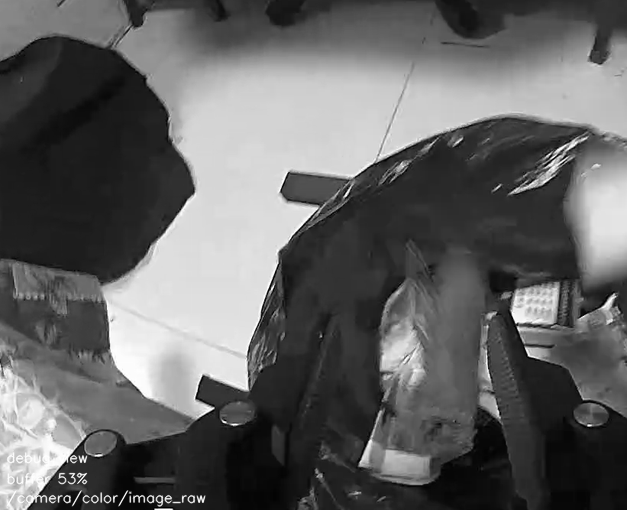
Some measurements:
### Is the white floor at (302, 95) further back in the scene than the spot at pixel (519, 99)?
yes

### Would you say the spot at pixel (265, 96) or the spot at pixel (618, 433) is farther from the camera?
the spot at pixel (265, 96)

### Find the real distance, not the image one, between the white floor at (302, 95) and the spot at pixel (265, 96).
9.5 centimeters

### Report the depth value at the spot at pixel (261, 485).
7.4 centimeters

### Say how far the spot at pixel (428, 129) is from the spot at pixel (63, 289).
68.9 centimeters

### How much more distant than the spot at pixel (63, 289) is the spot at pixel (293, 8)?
64.2 centimeters

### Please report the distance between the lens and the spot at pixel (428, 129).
85.7 centimeters

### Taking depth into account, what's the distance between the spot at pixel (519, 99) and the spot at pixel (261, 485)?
92.6 centimeters

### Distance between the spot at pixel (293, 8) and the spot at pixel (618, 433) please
126.1 centimeters

